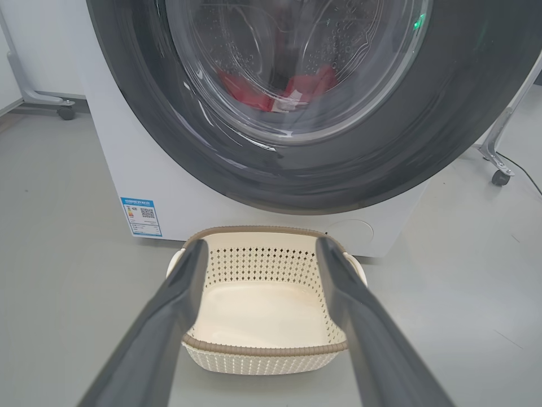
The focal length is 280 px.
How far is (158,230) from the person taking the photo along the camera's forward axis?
0.550m

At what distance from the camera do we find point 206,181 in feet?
1.326

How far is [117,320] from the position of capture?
458mm

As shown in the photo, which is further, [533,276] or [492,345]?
[533,276]

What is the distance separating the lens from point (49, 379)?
1.242 ft

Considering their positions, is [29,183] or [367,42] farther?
[29,183]

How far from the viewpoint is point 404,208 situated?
0.504 m

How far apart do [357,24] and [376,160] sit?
180 mm

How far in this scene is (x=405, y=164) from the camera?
0.339m

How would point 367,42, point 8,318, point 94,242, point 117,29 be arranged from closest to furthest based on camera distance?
point 117,29 → point 367,42 → point 8,318 → point 94,242

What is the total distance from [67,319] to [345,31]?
62.1 cm

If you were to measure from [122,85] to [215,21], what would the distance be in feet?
0.508

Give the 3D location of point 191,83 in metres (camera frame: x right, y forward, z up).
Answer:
(-0.108, 0.366, 0.161)

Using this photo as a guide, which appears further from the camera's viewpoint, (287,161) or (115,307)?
(115,307)

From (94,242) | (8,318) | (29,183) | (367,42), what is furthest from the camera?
(29,183)

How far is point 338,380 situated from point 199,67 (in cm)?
49.7

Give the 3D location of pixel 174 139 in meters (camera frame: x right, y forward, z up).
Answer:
(-0.135, 0.381, 0.088)

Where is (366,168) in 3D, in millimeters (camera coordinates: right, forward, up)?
(133, 396, 49)

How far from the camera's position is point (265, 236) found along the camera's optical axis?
1.559 feet

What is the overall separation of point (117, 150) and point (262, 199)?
0.839 ft

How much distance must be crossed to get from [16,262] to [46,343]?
21.3cm

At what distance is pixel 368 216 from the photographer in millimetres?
516

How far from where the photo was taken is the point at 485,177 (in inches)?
39.04
